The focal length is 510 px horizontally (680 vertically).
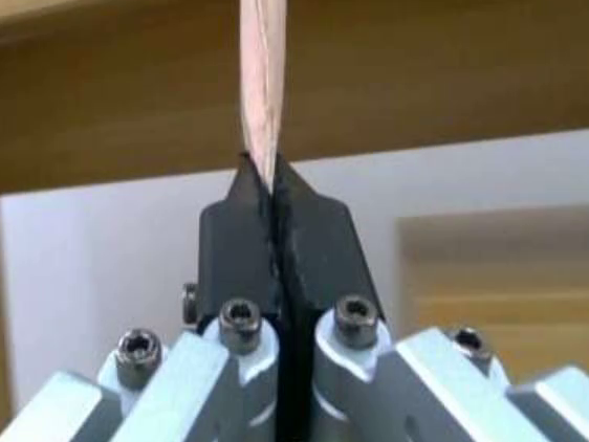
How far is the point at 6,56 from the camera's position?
742 mm

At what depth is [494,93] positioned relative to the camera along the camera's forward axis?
65.5 centimetres

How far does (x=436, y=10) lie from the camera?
646 millimetres

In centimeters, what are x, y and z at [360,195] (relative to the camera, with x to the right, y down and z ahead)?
(12.2, -3.9, 101.2)

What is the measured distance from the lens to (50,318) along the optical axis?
1.16 metres

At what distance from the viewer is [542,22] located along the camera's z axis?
639 mm

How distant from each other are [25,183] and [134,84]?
22.6 centimetres

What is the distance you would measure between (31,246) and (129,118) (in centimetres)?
59.0

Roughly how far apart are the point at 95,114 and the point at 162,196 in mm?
357

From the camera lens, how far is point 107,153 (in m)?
0.74

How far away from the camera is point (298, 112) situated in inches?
26.83

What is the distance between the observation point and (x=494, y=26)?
643 millimetres

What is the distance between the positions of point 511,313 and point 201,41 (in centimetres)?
48.3

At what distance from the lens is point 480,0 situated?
2.102 ft

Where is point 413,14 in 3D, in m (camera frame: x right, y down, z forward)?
(0.145, -0.194, 0.649)

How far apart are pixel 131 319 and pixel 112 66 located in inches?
21.21

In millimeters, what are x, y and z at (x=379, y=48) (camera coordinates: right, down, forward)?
(105, -165, 660)

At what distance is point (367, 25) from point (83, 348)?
88.3 centimetres
